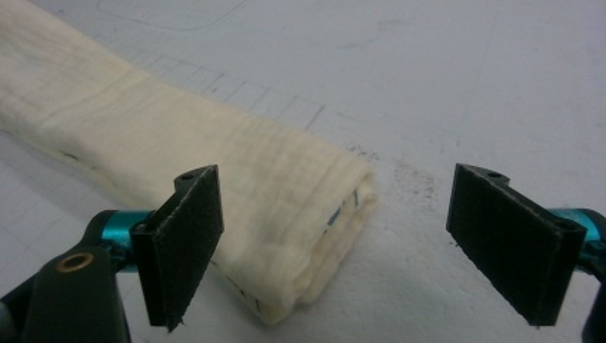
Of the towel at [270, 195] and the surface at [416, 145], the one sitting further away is the surface at [416, 145].
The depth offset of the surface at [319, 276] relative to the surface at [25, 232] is -3 cm.
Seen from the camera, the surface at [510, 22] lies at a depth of 23 cm.
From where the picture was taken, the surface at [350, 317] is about 11 cm away.
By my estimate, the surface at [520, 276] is 7 cm from the camera.
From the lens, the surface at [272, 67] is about 21 cm away.
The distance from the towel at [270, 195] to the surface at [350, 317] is 6 cm.
